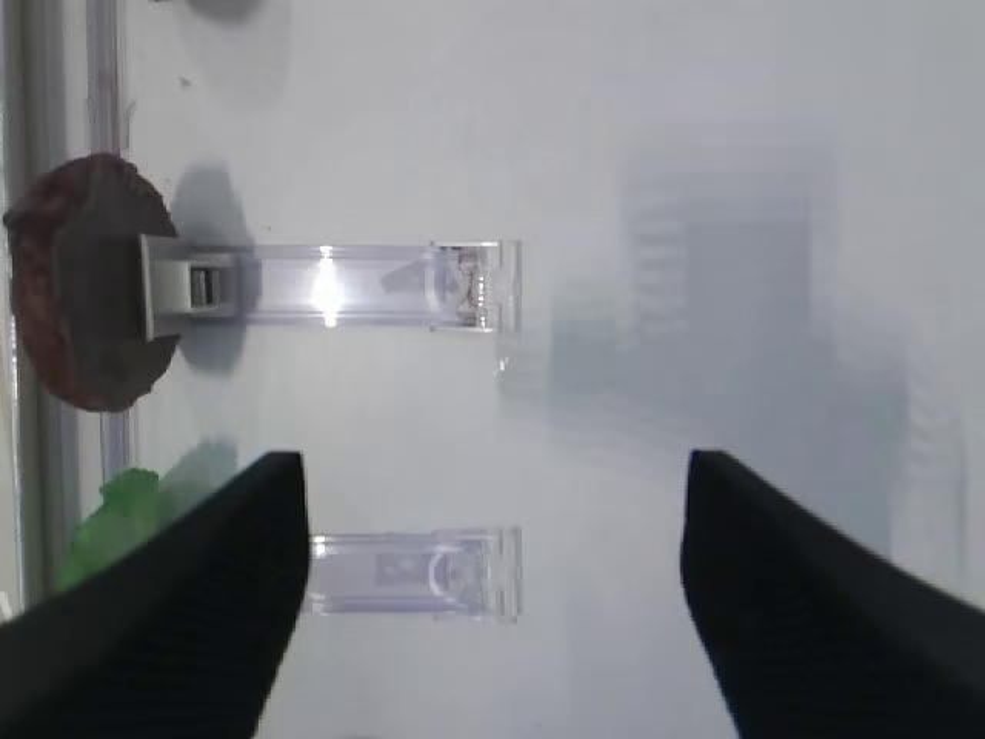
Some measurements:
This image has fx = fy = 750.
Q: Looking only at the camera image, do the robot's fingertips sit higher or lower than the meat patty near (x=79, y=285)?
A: lower
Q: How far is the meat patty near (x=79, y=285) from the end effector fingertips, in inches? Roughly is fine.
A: 7 inches
